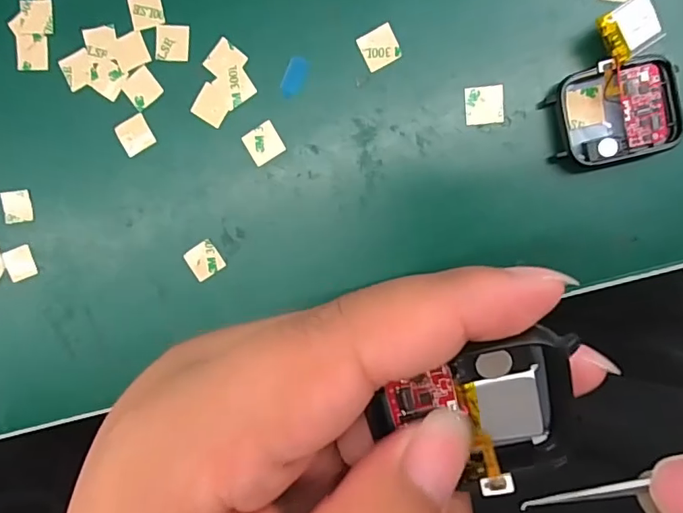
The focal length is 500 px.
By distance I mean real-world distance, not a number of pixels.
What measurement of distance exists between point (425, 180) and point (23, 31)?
19.7 cm

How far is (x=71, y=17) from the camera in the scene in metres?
0.224

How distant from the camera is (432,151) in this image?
214 millimetres

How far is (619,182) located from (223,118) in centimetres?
17.1

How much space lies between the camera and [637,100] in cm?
19.5

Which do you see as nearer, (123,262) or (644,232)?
(644,232)

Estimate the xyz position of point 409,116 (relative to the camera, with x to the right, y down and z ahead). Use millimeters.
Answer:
(29, -60, 213)

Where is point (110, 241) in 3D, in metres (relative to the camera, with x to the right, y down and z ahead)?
(-0.109, -0.007, 0.234)

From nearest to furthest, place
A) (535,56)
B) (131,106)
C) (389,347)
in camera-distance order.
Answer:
(389,347)
(535,56)
(131,106)

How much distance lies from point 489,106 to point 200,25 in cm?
13.1

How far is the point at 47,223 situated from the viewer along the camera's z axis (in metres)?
0.239

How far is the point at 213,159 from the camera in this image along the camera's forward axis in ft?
0.738

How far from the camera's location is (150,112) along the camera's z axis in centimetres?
22.6

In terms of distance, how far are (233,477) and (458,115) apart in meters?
0.172

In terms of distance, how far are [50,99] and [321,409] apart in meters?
0.218

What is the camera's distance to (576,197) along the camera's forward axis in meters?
0.212

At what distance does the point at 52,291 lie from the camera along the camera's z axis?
0.796 ft

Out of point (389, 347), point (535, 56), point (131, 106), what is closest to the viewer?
point (389, 347)

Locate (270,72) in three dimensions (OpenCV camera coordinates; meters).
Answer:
(-0.031, -0.081, 0.217)

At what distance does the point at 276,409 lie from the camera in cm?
8.7

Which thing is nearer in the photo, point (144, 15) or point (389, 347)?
point (389, 347)

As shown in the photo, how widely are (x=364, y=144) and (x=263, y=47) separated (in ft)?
0.200

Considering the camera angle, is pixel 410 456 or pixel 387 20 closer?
pixel 410 456
